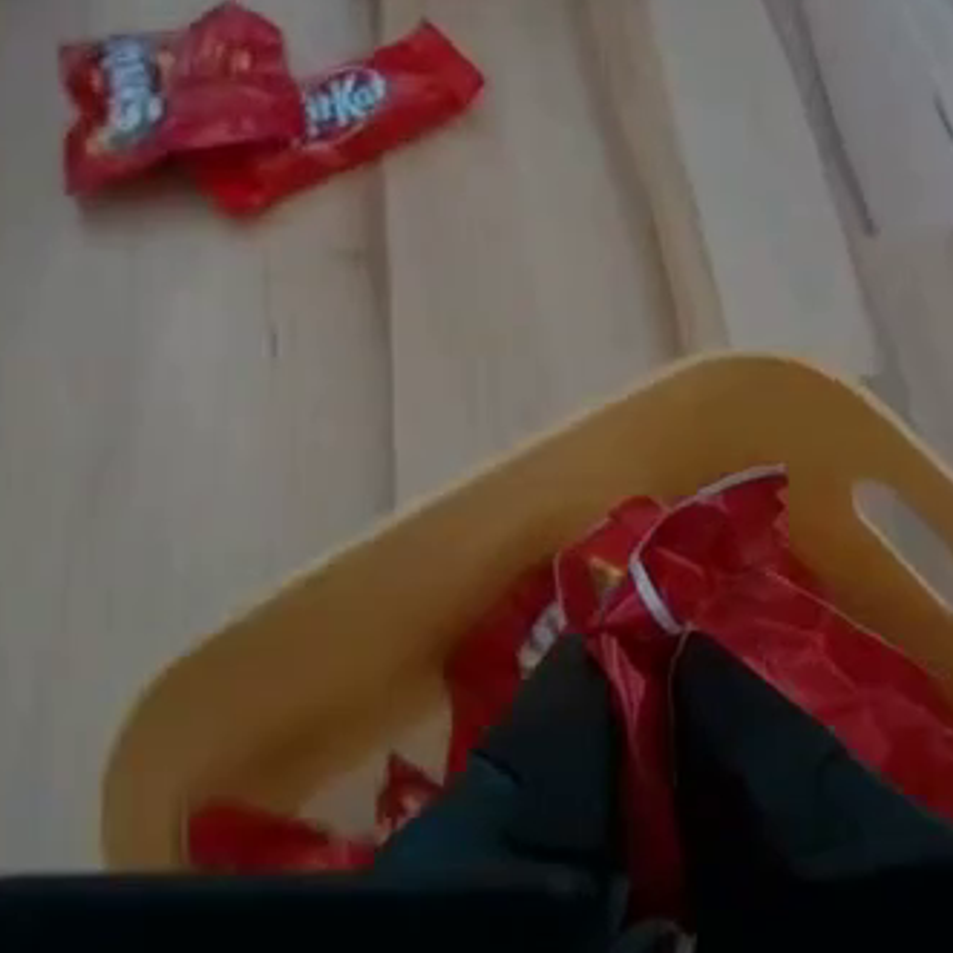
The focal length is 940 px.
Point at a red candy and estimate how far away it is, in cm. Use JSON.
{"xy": [401, 90], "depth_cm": 28.2}
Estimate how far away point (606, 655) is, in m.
0.10
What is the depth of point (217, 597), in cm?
21.6
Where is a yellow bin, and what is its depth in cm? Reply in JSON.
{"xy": [297, 692], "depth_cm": 17.7}
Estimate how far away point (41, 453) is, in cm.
23.2
